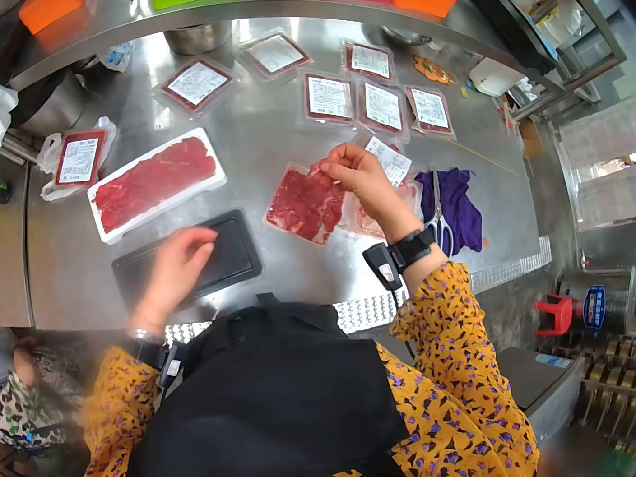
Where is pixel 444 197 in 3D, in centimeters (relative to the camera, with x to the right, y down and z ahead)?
(31.4, -10.2, 62.7)

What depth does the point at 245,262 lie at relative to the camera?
1.594ft

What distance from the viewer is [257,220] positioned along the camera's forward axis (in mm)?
522

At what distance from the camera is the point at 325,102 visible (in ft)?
1.857

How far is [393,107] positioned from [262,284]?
518mm

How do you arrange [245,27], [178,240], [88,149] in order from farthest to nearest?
[245,27], [88,149], [178,240]

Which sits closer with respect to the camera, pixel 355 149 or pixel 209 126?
pixel 355 149

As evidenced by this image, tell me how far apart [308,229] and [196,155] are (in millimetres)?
264

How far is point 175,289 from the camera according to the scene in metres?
0.314

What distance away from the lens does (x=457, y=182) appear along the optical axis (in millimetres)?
645

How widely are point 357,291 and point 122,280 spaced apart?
1.167 metres

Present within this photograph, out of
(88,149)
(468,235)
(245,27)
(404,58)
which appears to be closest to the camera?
(88,149)

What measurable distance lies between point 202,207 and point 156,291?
238 mm

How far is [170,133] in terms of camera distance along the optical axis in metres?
0.498

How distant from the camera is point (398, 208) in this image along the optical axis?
14.23 inches

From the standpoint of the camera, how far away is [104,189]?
43.0 cm

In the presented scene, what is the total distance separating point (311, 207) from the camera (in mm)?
538

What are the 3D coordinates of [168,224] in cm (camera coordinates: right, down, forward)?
(-28.8, -3.0, 48.2)

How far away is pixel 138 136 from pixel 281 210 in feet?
1.203

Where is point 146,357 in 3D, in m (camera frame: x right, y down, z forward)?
(-0.219, 0.155, 0.283)

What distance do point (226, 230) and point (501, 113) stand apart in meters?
1.007

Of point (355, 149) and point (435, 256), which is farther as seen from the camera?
point (355, 149)

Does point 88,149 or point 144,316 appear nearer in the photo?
point 144,316
